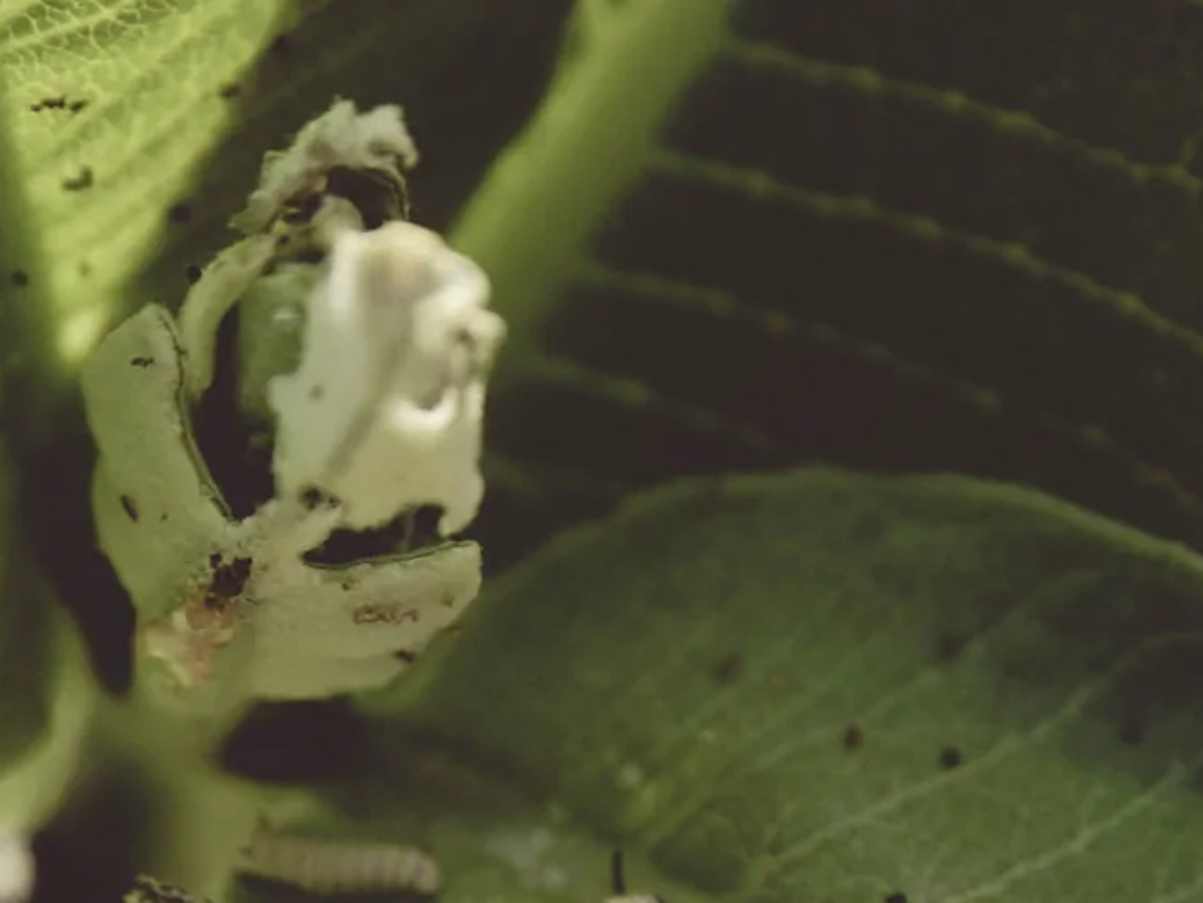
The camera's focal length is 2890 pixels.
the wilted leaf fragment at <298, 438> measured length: 1.0 inches
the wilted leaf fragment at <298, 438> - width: 0.7 inches
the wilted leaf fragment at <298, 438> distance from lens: 4.6 inches
